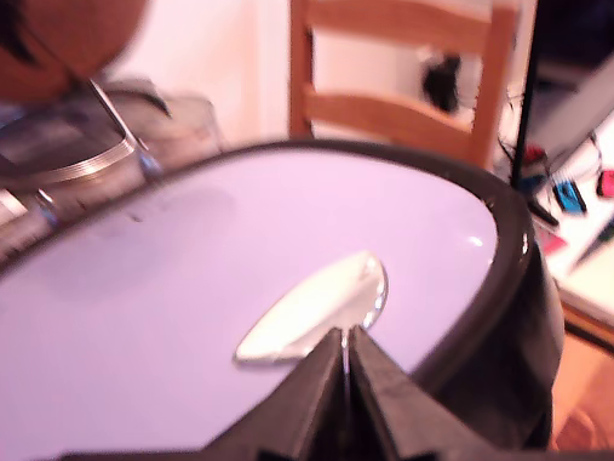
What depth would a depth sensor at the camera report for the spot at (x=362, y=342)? about 12 cm
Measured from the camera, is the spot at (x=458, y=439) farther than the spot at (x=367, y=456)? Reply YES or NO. NO
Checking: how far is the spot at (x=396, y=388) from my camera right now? about 10 cm
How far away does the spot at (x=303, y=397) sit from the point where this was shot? about 10 cm
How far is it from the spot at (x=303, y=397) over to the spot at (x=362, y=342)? about 3 cm
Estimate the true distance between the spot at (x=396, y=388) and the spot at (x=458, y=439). about 2 cm
